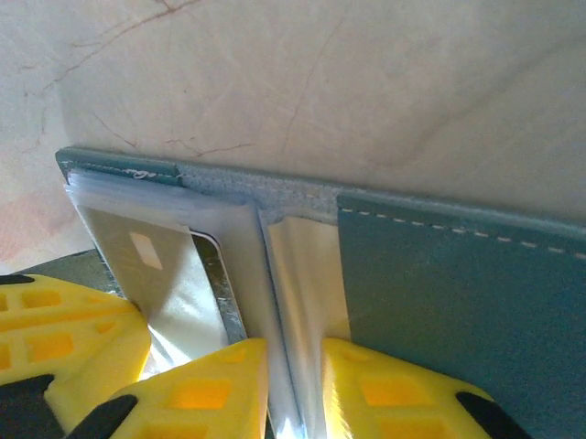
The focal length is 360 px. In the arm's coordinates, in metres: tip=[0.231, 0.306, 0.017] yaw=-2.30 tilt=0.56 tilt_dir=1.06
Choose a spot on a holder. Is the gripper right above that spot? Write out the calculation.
Holder: pixel (439, 293)
Spot straight below the gripper: (297, 351)
Error right in the image ~ 0.029 m
Error up in the image ~ 0.034 m
Image right, in the arm's axes = (cos(yaw), sin(yaw)) = (cos(-2.30), sin(-2.30)) = (-0.666, -0.746)
Image up, in the arm's axes = (-sin(yaw), cos(yaw)) = (0.746, -0.666)
Move = error right * image right + error up * image up = 0.029 * (-0.666, -0.746) + 0.034 * (0.746, -0.666) = (0.006, -0.044) m
Goal = tip + move = (0.231, 0.306) + (0.006, -0.044) = (0.237, 0.262) m
Distance to move = sqrt(0.006**2 + (-0.044)**2) = 0.044 m
Lined up (within 0.02 m)? 0.044 >= 0.02, so no
